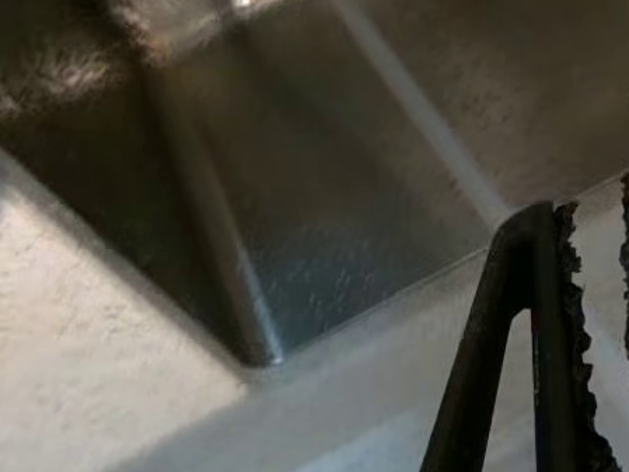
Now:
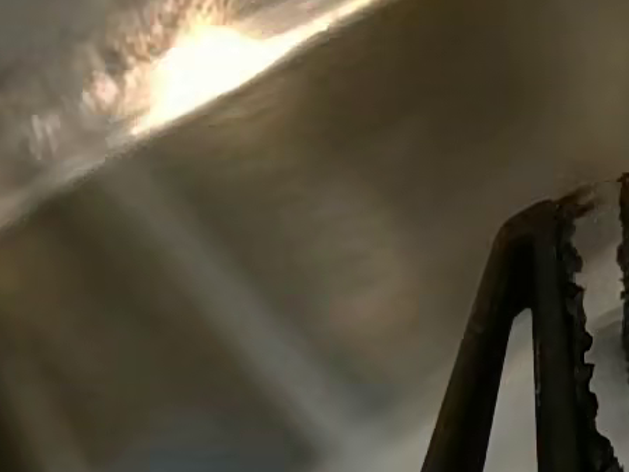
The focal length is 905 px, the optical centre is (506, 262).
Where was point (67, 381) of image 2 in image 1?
[243, 179]
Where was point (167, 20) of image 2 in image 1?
out of view
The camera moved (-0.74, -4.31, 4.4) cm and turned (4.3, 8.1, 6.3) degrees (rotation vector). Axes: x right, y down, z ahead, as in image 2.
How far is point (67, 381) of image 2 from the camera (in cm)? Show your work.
In image 1: (243, 179)
Lens distortion: small
Without the rotation = (243, 179) rotated by (-4.3, -8.1, -6.3) degrees = (94, 283)
Shift in y = 283 - 381 = -98 px
Pixels from centre = 283 - 262 = 21 px
Depth = (focal length * move down - pixels from centre * move ahead) / shift = (905 * (-4.31) - 21 * 4.4) / (-98) = (-3900.55 - 92.4) / (-98) = -3992.95 / (-98) = 40.7 cm
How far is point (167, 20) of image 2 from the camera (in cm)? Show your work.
In image 1: out of view, so can't triangulate
Estimated depth: about 42.6 cm
